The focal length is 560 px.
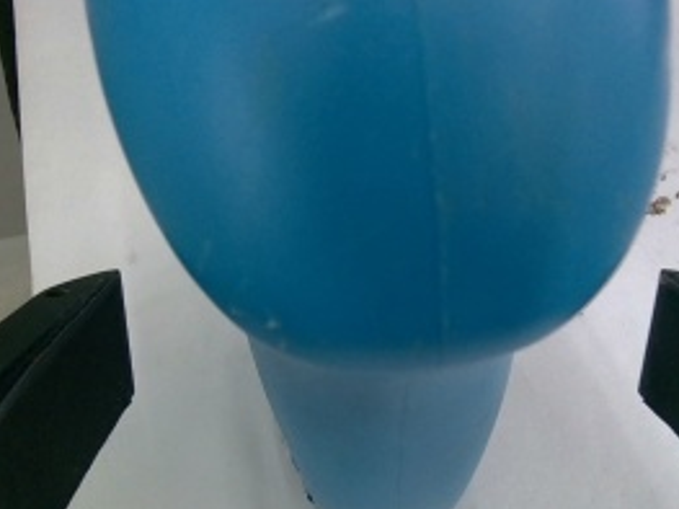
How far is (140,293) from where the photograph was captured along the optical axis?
0.21 meters

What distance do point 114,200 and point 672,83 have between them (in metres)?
0.26

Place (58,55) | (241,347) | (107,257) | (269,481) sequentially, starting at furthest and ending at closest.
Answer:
(58,55) > (107,257) > (241,347) > (269,481)

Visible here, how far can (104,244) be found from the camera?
0.747 feet

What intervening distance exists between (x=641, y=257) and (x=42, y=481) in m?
0.21

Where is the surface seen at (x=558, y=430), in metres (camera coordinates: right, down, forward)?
(0.069, 0.056, 0.178)

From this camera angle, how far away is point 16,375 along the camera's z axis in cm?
6.5

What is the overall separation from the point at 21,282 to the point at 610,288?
1.147 ft

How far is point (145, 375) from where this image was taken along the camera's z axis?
195mm

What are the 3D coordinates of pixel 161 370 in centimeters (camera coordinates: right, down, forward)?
(-6.3, 4.1, 19.6)

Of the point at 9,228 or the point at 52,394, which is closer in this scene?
the point at 52,394

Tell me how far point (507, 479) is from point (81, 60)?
28.0 cm

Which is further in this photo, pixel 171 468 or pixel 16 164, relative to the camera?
pixel 16 164

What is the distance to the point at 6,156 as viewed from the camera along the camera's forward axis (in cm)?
110.5

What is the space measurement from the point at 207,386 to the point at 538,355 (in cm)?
11.3

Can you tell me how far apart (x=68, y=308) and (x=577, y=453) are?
0.16 meters

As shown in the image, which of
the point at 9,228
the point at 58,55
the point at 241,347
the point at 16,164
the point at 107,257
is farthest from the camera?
the point at 16,164

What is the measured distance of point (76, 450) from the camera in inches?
2.95

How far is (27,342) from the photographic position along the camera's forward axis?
70 millimetres

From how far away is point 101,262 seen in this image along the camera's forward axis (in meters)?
0.22

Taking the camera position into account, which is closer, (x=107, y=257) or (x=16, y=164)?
(x=107, y=257)

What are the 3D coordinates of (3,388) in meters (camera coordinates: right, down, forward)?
(-0.038, 0.015, 0.063)

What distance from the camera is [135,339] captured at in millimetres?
204
